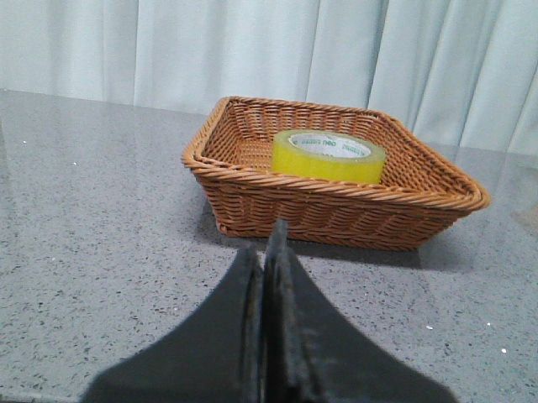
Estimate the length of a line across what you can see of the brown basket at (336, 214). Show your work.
Real size ≈ 23.8 cm
Opposite edges: (182, 161), (483, 188)
Size in pixels = √((483 - 182)² + (188 - 161)²) = 302 px
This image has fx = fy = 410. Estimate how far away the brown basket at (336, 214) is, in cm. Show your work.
Distance = focal length × real size / size in pixels = 410 × 23.8 / 302 = 32.3 cm
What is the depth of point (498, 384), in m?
0.23
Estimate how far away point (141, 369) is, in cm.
5.9
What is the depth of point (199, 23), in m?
0.72
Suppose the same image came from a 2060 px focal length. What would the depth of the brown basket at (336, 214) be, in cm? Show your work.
Distance = focal length × real size / size in pixels = 2060 × 23.8 / 302 = 162.3 cm
